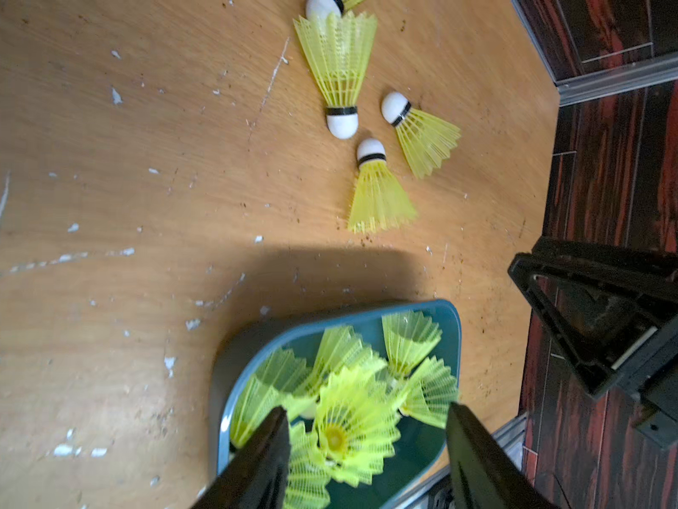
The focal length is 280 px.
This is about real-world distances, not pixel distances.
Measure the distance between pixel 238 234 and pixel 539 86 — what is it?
0.662 meters

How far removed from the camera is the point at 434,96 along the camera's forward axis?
13.78 inches

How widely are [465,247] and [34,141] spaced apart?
1.452ft

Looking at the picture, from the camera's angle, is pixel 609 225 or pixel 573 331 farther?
pixel 609 225

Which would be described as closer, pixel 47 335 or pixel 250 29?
pixel 47 335

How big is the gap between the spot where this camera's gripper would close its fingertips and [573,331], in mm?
143

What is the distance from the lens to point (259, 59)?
21.7cm

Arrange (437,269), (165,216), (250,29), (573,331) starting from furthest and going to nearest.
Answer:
1. (437,269)
2. (250,29)
3. (165,216)
4. (573,331)

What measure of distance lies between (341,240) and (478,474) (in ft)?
0.747

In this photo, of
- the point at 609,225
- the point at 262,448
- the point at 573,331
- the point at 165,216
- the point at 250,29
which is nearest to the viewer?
the point at 262,448

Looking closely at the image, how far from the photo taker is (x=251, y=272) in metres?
0.228

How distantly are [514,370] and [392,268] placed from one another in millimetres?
483

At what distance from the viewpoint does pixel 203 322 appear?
21.0cm

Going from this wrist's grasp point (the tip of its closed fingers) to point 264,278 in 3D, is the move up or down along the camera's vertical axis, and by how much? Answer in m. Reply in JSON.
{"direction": "up", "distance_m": 0.033}

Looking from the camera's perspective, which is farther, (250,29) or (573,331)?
(250,29)

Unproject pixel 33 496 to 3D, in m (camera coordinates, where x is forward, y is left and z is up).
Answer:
(0.166, 0.164, -0.122)

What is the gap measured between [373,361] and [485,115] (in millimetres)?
399

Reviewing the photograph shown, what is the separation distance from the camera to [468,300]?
1.464ft

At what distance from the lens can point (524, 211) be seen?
55.6 cm

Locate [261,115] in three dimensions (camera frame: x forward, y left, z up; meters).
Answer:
(0.222, 0.058, 0.098)

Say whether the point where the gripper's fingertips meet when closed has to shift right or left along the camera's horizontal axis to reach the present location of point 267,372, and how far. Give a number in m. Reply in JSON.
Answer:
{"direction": "left", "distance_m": 0.055}

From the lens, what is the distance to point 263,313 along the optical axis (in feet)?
0.776

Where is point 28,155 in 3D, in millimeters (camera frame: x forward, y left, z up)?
(155, 154, 46)

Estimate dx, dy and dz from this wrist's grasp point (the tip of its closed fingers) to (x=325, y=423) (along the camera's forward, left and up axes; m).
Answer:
(0.123, 0.017, -0.070)

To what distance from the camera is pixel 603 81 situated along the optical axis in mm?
575

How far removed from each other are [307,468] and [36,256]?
0.638 ft

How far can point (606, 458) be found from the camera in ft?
1.733
